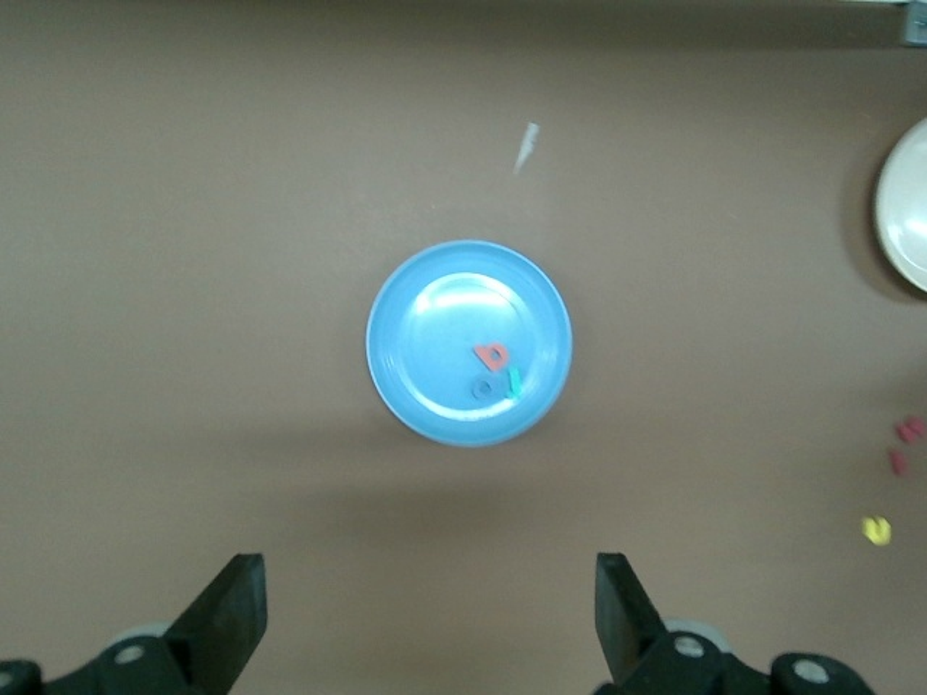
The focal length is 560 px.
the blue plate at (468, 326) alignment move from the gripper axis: right by 1 centimetre; up by 5 centimetres
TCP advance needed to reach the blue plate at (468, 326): 40 centimetres
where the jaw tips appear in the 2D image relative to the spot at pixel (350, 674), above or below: above
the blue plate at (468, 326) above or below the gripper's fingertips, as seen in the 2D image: above
